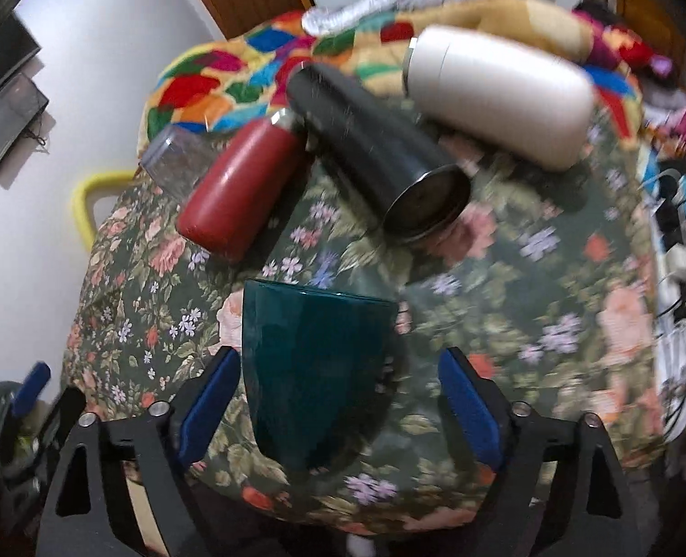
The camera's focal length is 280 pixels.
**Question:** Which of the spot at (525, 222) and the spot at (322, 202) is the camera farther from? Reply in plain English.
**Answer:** It's the spot at (322, 202).

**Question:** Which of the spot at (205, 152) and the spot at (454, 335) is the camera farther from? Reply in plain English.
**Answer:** It's the spot at (205, 152).

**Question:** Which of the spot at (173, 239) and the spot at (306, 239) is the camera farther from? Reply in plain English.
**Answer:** It's the spot at (173, 239).

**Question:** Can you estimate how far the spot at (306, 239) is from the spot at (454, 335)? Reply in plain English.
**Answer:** I get 11.9 cm.

